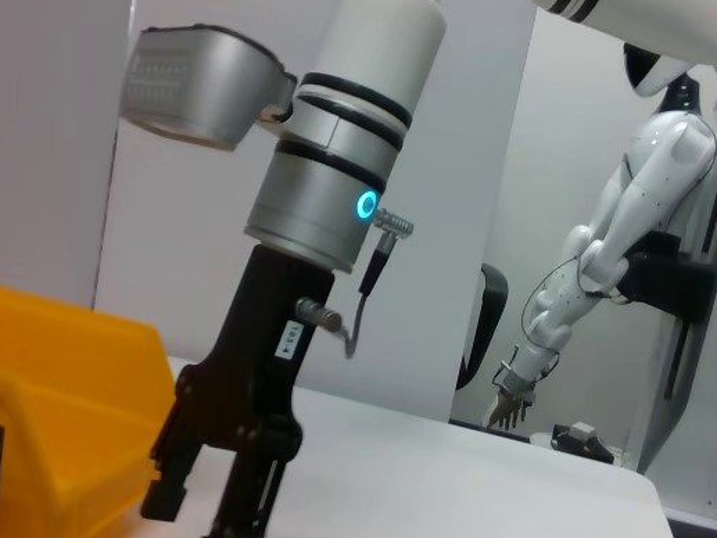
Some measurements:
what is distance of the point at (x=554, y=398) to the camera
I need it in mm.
around 2591 mm
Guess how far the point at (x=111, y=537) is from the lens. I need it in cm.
around 52.7 cm
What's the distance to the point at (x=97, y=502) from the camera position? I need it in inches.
around 18.6 in
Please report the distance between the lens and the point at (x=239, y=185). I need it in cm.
around 88.2 cm
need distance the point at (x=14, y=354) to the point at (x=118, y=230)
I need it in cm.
around 34.2 cm
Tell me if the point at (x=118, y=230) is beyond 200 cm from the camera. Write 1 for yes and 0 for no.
0
